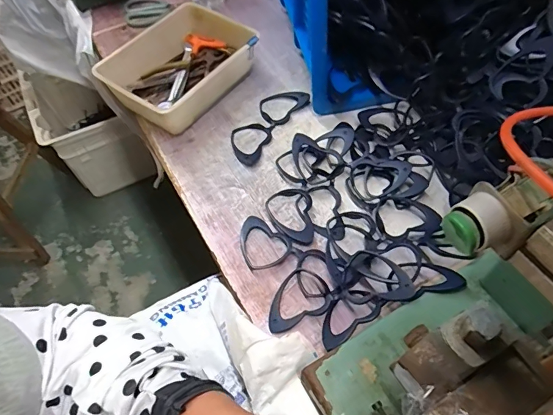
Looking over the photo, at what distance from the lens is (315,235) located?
1.664 ft

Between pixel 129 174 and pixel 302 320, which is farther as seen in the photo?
pixel 129 174

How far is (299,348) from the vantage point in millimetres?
413

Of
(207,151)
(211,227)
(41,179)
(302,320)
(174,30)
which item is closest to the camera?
(302,320)

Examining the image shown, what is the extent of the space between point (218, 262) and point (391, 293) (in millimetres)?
197

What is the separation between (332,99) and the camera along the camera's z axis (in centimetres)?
59.4

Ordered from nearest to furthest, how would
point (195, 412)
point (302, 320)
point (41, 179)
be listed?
point (195, 412), point (302, 320), point (41, 179)

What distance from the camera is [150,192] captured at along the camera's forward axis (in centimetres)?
146.9

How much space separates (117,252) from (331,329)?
41.46 inches

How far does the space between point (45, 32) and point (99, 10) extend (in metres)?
0.412

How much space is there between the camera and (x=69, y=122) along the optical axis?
1.520m

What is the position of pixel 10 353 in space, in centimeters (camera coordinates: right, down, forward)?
(-16.9, 9.2, 27.1)

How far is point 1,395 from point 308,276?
303 millimetres

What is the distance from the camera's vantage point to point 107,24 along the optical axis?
768mm

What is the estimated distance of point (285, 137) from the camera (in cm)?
59.8

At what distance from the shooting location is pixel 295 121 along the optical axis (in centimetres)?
61.7

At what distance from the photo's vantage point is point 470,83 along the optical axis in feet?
1.797

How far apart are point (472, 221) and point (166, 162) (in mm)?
476

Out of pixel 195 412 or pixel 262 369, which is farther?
pixel 262 369

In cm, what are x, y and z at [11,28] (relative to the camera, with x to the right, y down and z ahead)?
(-69.2, -46.7, 111.6)

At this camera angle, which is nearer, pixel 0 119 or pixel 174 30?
pixel 174 30

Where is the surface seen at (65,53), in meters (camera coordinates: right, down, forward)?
(-0.564, -0.413, 1.145)

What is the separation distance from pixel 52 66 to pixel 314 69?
0.964 meters
